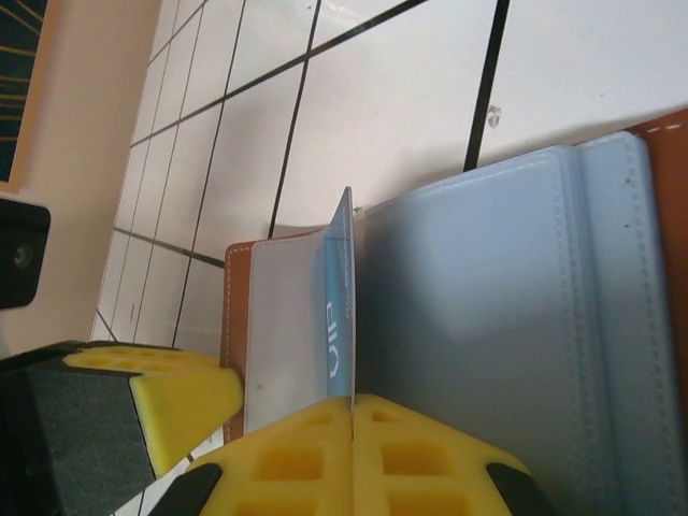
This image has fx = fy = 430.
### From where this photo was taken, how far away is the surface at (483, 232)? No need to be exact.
Close to 9 centimeters.

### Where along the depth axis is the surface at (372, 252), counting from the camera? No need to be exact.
The surface at (372, 252) sits about 11 centimeters away.

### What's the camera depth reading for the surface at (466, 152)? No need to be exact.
Roughly 11 centimeters from the viewpoint.

